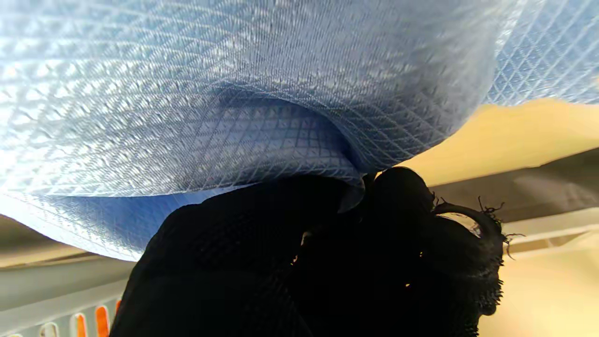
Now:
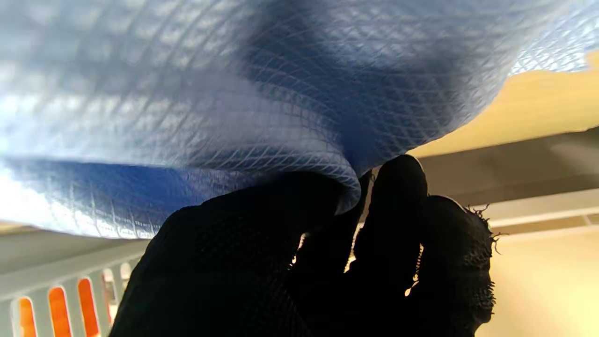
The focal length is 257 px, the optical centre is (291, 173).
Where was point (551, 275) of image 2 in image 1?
[523, 293]
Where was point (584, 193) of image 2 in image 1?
[545, 219]
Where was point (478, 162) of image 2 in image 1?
[453, 194]
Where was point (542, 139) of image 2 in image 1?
[505, 174]
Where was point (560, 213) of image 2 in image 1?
[526, 237]
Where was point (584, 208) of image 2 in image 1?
[547, 232]
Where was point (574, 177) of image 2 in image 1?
[536, 205]
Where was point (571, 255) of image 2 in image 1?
[539, 274]
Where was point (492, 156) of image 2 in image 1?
[463, 188]
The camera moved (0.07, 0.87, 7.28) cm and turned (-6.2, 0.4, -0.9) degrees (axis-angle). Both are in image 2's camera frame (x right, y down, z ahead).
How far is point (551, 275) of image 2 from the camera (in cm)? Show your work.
In image 1: (523, 293)
Lens distortion: too large to triangulate
Depth by eye ≈ 35.6 cm
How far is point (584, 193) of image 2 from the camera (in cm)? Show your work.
In image 1: (545, 219)
Lens distortion: too large to triangulate
Depth by eye ≈ 36.6 cm
